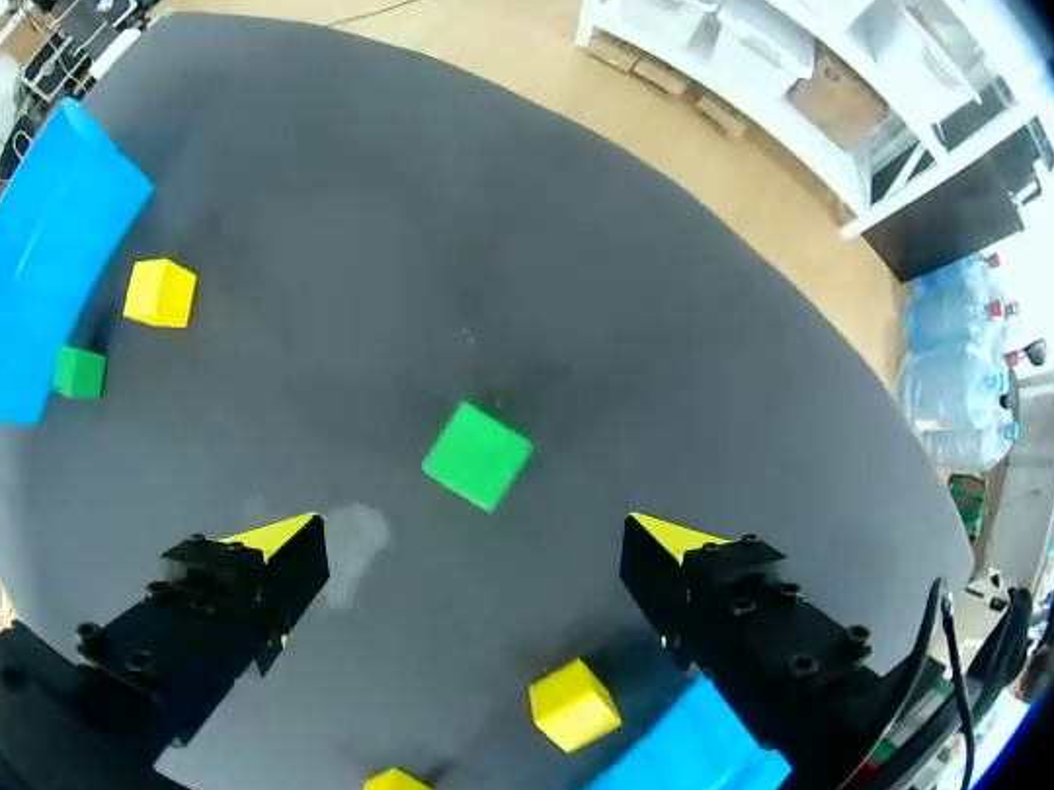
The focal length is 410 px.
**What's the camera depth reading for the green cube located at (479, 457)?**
0.142 metres

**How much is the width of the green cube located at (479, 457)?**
0.030 metres

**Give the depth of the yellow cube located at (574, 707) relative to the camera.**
0.129 metres

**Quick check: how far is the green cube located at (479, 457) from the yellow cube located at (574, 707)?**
0.118 metres

